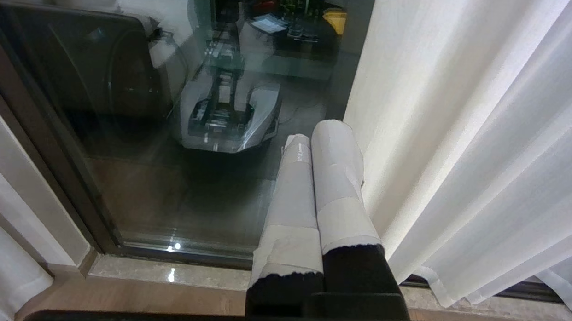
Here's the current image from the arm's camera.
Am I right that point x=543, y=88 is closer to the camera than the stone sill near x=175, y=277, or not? yes
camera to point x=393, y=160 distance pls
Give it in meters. 0.549m
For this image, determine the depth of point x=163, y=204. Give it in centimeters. 99.7cm
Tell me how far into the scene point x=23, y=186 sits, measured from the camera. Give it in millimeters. 827mm
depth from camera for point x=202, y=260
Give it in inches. 47.0in
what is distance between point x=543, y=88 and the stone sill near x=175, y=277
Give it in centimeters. 125.1cm
